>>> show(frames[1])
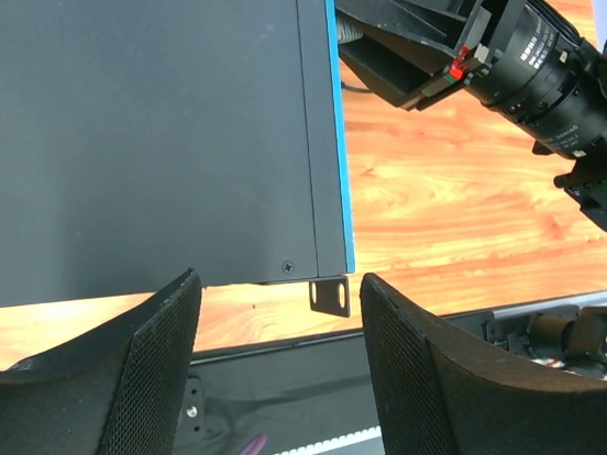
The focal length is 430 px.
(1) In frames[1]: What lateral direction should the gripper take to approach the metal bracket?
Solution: Left
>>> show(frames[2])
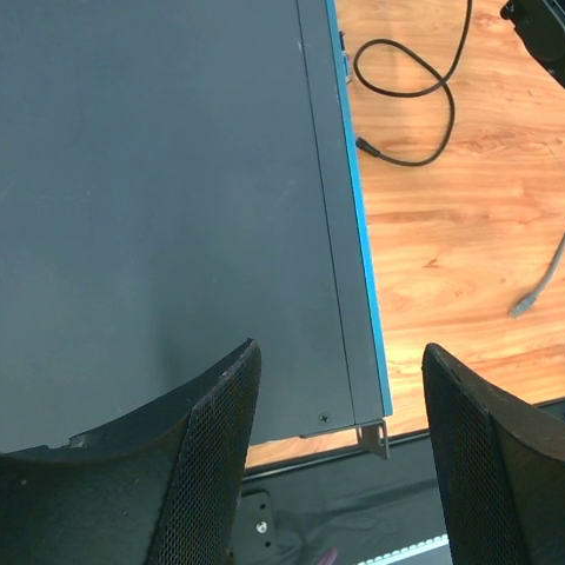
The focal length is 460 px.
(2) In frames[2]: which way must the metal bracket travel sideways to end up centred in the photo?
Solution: Left
